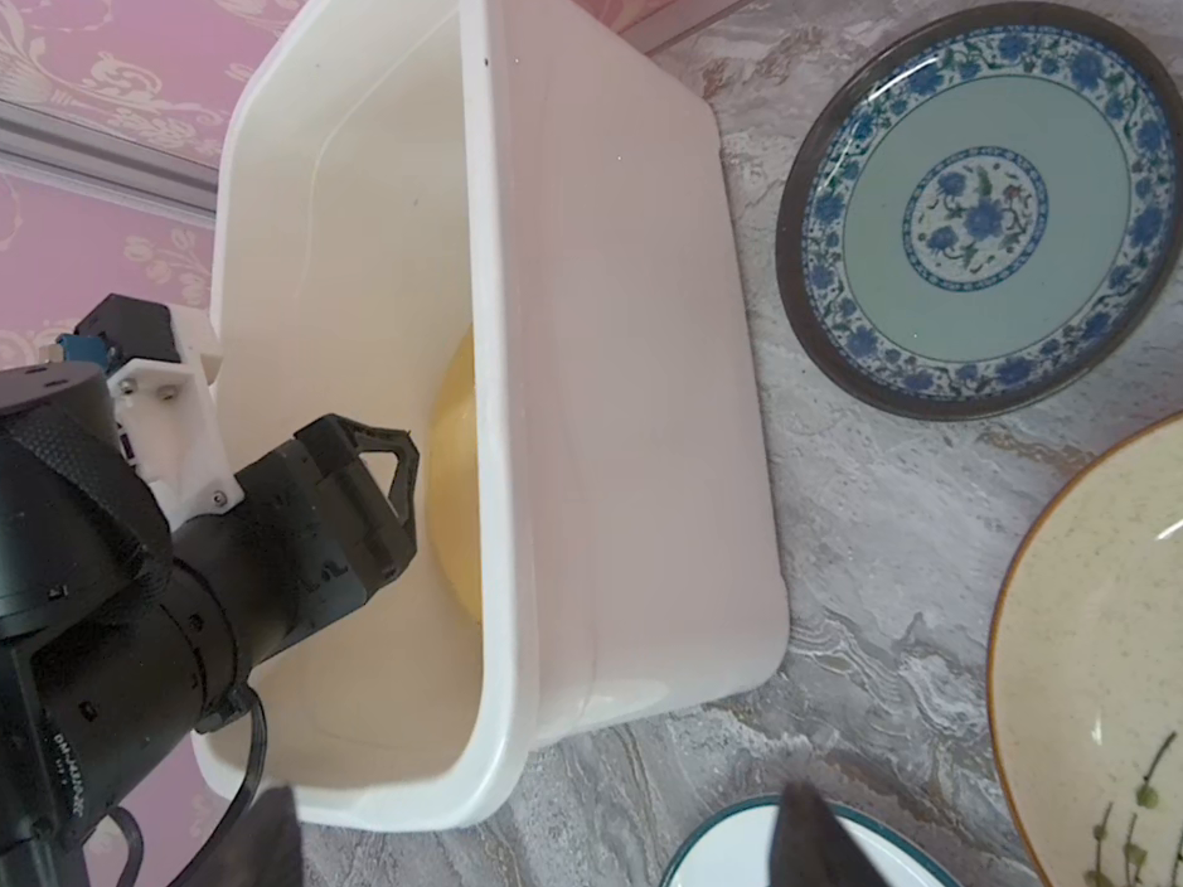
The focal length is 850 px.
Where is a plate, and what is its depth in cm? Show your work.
Location: (989, 192)
Edges: (831, 102), (1139, 318)
Size in the image = sqrt((1139 - 831)**2 + (318 - 102)**2) = 376 px
True size ~ 14.6 cm
Distance from the camera = focal length * true size / size in the image = 850 * 14.6 / 376 = 33.0 cm
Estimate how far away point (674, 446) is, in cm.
33.3
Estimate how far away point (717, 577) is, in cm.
33.1
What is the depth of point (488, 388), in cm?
25.6
